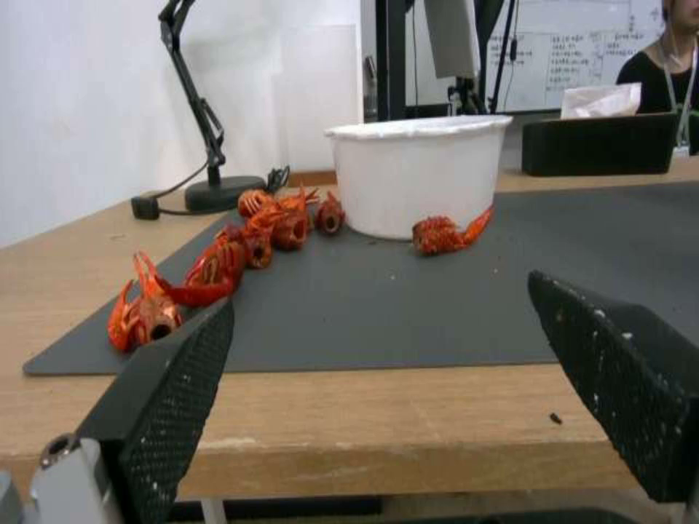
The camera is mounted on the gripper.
(1) Which would the camera see as farther away: the point at (x=657, y=233) or the point at (x=615, y=338)? Format: JSON
Solution: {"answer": "point at (x=657, y=233)"}
(2) Which is further off, the point at (x=331, y=67) or the point at (x=624, y=54)? Format: JSON
Solution: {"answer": "point at (x=624, y=54)"}
(3) Who's closer to the camera, the point at (x=238, y=431) or the point at (x=341, y=38)? Format: JSON
Solution: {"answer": "point at (x=238, y=431)"}
(4) Measure how far the point at (x=238, y=431) and the point at (x=331, y=67) are from each other. In inches, please. Format: JSON
Solution: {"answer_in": 24.6}
(5) distance camera the point at (x=25, y=449)
In inches, please. Format: JSON
Solution: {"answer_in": 6.8}
